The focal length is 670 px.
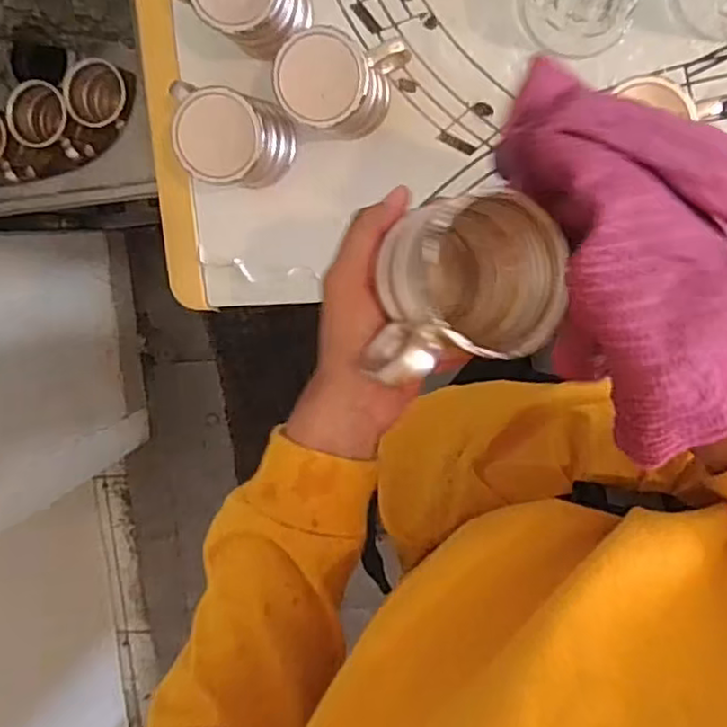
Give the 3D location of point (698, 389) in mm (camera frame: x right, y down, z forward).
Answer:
(152, 11, 290)

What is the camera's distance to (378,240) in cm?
33.0

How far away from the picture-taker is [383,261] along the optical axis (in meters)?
0.330

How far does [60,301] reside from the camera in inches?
48.95

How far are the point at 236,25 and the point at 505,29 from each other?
0.218m

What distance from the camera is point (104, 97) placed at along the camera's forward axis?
0.825 meters

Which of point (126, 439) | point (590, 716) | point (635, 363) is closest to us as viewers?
point (590, 716)

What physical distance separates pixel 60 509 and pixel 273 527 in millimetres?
1457

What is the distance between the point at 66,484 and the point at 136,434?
21.4 centimetres

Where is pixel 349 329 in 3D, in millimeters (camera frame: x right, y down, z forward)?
(-6, -18, 336)

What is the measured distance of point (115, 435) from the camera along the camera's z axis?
147.9 centimetres

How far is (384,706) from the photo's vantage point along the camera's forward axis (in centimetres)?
26.5

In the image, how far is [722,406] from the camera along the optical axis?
29.7cm

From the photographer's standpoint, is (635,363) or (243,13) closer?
(635,363)

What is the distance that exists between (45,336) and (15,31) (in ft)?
1.859

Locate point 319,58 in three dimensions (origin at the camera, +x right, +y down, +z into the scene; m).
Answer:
(-0.032, -0.227, 0.478)

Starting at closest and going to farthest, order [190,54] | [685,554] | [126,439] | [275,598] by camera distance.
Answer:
[685,554] < [275,598] < [190,54] < [126,439]

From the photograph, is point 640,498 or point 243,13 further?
point 243,13

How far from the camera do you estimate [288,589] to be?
14.17 inches

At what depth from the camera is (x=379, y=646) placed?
0.294 m

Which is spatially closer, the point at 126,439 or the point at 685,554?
the point at 685,554

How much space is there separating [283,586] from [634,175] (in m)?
0.263
